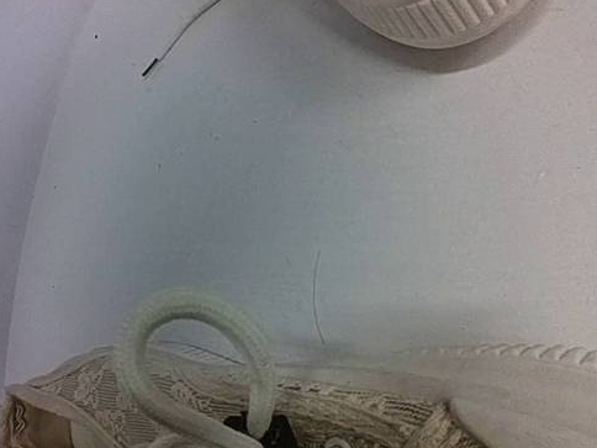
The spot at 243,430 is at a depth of 8.5 centimeters.
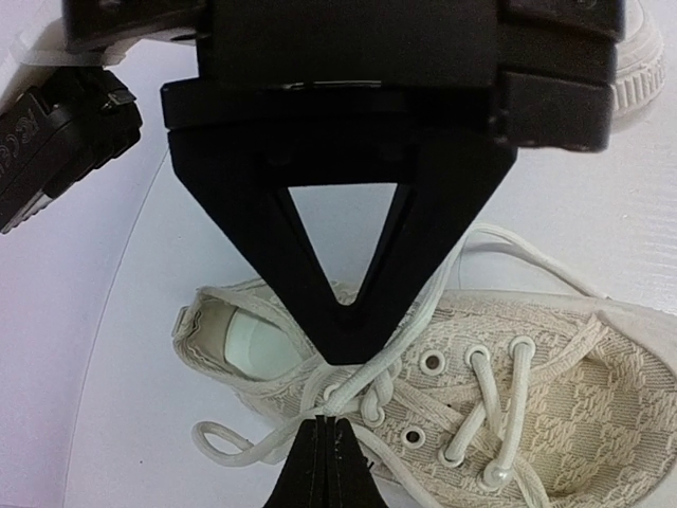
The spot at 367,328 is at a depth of 9.7 centimeters.
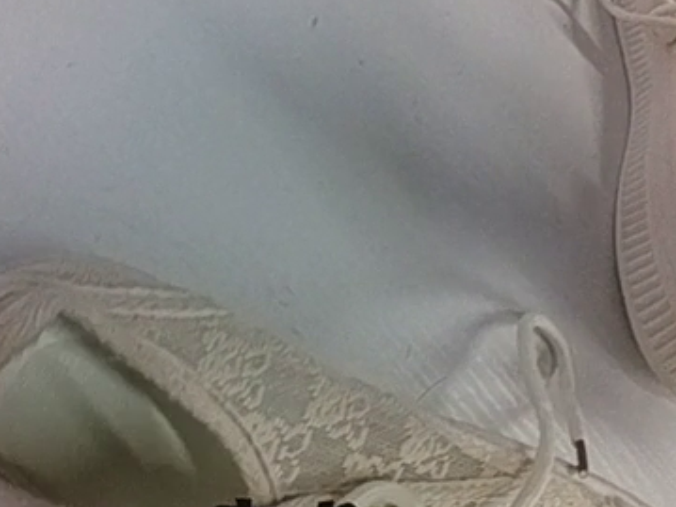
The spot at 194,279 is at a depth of 19.5 centimeters.
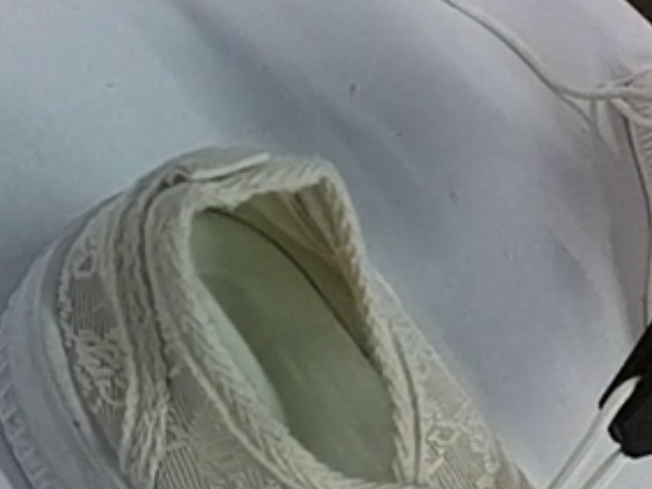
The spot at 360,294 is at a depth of 14.5 centimeters.
